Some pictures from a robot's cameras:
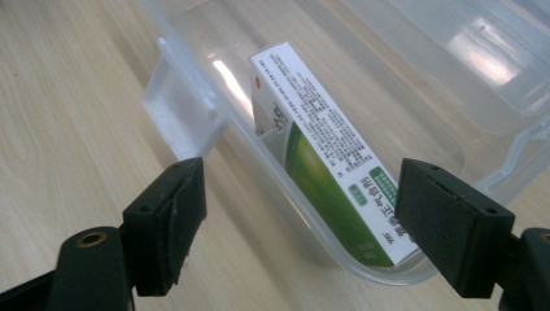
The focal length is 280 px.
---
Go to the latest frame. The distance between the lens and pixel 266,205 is 239 mm.
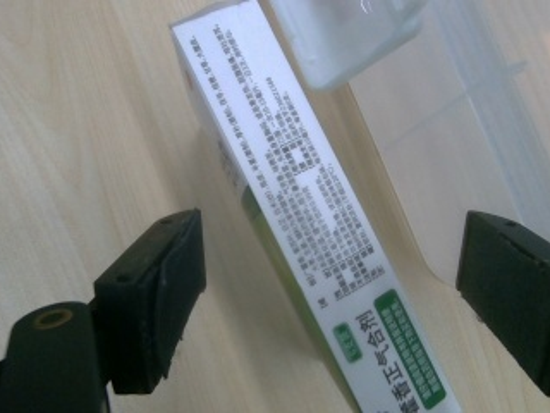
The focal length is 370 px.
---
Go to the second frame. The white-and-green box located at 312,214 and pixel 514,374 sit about 193 mm from each other.
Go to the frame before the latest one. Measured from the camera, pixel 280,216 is 235 mm away.
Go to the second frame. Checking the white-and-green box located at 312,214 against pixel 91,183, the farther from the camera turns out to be pixel 91,183.
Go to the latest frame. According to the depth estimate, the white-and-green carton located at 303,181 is 108 mm from the camera.
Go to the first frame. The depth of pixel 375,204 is 141 mm.
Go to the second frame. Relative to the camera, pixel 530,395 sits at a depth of 211 mm.
